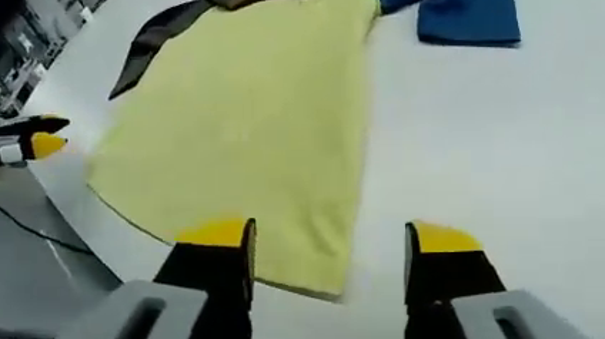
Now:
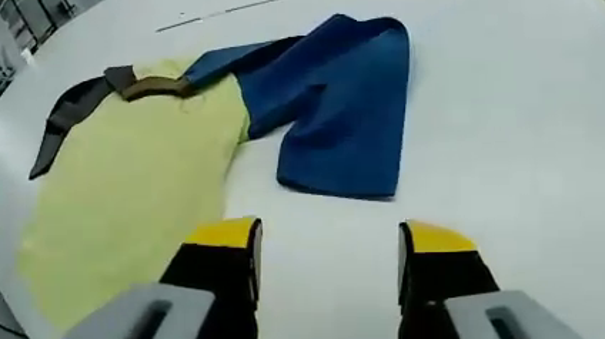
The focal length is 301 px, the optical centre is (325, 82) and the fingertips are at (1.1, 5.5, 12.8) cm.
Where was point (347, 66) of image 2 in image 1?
out of view
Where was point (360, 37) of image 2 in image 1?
out of view
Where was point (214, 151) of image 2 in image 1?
[350, 25]
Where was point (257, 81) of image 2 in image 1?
out of view
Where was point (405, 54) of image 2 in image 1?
out of view
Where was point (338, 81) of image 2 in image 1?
out of view
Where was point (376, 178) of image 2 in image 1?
[504, 31]
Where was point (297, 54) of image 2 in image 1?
out of view
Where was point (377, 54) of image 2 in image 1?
out of view
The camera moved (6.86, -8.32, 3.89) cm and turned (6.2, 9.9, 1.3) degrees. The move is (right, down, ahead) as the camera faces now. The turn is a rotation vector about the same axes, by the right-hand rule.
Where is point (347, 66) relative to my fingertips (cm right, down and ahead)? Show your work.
In image 1: out of view, so can't triangulate
Estimated depth ≈ 26.5 cm
Right of the camera = (x - centre x) × depth / focal length = (347 - 325) × 26.5 / 301 = 1.9 cm
Down from the camera = (y - centre y) × depth / focal length = (66 - 82) × 26.5 / 301 = -1.4 cm
Offset = (right, down, depth) - fingertips = (1.9, -1.4, 26.5) - (1.1, 5.5, 12.8) = (0.8, -6.9, 13.7) cm
Would closing now pinch that exact spot? no
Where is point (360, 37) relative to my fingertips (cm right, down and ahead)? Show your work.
In image 1: out of view, so can't triangulate
Estimated depth ≈ 28.7 cm
Right of the camera = (x - centre x) × depth / focal length = (360 - 325) × 28.7 / 301 = 3.3 cm
Down from the camera = (y - centre y) × depth / focal length = (37 - 82) × 28.7 / 301 = -4.3 cm
Offset = (right, down, depth) - fingertips = (3.3, -4.3, 28.7) - (1.1, 5.5, 12.8) = (2.2, -9.8, 15.9) cm
Would closing now pinch that exact spot? no
